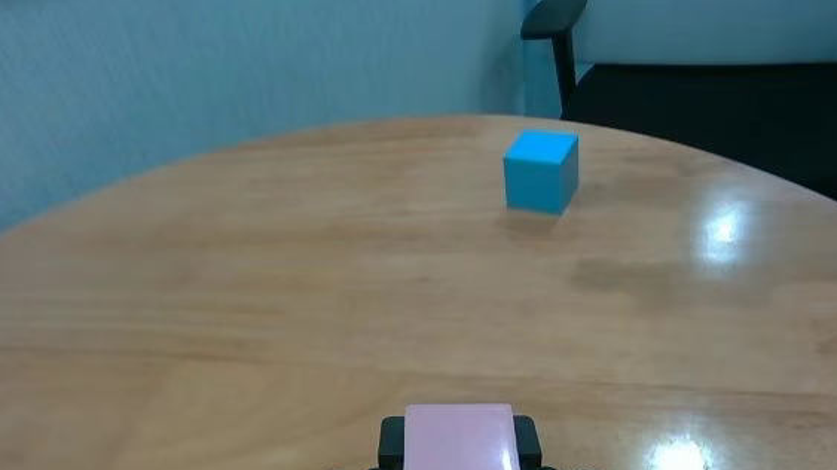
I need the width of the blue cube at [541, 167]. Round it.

4 centimetres

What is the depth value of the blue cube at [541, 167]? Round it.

28 centimetres

